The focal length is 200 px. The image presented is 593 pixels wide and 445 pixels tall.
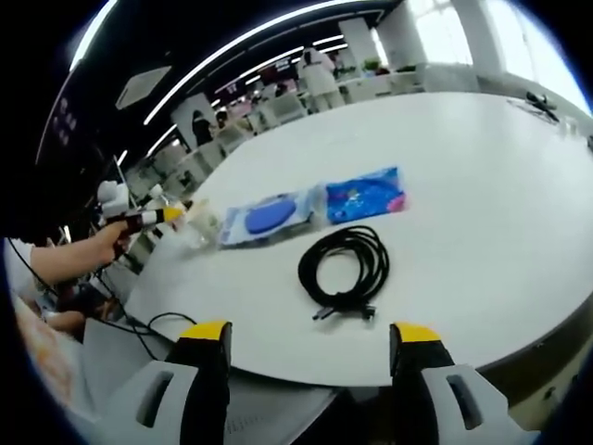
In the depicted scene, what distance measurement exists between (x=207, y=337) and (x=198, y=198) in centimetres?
75.4

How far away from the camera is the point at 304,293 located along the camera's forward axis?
233 millimetres

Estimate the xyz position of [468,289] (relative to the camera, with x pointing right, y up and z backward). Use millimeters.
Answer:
(171, -61, -148)

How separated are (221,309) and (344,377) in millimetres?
203

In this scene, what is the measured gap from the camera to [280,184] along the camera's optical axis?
467 mm

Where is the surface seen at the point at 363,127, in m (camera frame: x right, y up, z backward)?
(0.187, 0.345, -0.561)

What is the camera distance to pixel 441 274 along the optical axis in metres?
0.18

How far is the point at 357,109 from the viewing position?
776mm

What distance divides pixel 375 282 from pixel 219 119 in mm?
2989

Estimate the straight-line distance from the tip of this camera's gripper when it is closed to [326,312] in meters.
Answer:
0.06

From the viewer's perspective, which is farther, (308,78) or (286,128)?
(308,78)

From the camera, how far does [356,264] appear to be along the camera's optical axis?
0.764 ft

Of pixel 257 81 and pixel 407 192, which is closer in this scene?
pixel 407 192

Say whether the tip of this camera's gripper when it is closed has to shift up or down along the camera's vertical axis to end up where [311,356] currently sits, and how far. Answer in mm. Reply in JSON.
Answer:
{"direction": "down", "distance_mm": 73}

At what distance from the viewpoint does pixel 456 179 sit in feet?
0.84

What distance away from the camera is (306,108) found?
240.8cm

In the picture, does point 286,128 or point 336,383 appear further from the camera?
point 286,128

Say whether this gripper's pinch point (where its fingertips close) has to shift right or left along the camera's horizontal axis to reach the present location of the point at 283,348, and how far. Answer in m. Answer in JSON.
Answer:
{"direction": "left", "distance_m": 0.038}

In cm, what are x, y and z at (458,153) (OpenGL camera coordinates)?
(32.2, 16.8, -30.0)

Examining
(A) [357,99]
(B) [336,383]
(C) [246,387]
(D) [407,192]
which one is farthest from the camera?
(A) [357,99]

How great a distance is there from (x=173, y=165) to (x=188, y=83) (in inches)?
85.02

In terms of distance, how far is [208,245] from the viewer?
40.8cm

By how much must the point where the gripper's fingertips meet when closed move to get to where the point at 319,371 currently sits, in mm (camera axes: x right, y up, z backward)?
(1, -82, -31)

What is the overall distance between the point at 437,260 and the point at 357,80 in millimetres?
3251

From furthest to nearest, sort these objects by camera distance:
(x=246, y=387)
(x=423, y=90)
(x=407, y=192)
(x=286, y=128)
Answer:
(x=423, y=90) > (x=286, y=128) > (x=407, y=192) > (x=246, y=387)

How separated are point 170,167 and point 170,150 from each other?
433mm

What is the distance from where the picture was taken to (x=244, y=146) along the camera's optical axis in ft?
3.46
